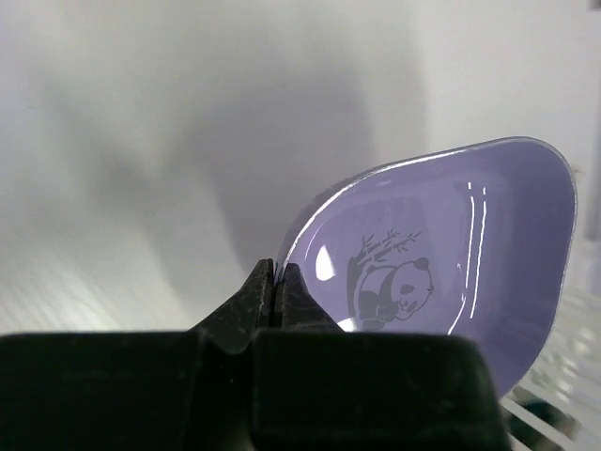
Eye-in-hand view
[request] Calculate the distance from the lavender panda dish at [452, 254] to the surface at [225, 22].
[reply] Approximately 15.8 cm.
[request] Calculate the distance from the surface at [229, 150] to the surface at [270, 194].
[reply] Approximately 3.3 cm.
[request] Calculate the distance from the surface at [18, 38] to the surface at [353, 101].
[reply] Approximately 15.7 cm.
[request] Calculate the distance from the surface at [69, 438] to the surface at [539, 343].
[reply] Approximately 22.3 cm.
